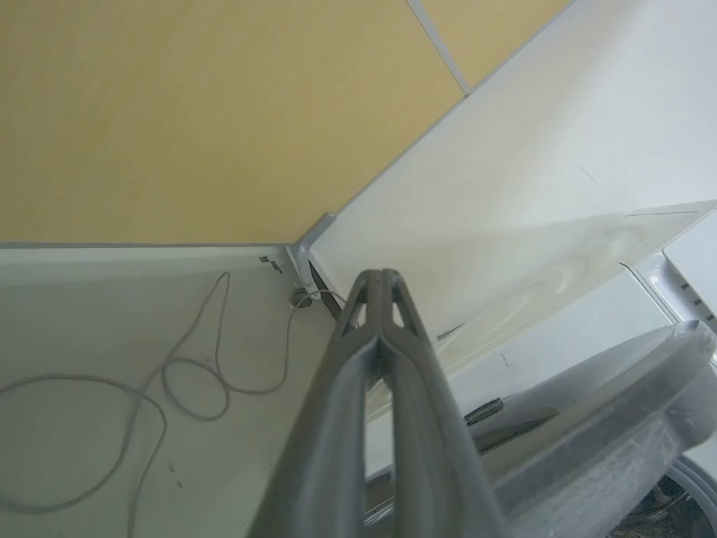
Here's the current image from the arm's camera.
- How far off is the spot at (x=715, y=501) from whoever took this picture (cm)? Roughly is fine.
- 39cm
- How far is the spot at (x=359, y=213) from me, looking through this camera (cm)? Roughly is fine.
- 120cm
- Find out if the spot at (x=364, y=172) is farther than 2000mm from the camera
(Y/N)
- N
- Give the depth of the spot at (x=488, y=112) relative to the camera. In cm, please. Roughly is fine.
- 99cm
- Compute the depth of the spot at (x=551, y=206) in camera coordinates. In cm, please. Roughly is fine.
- 95cm
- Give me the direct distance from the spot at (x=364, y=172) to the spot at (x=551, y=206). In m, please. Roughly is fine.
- 0.52m
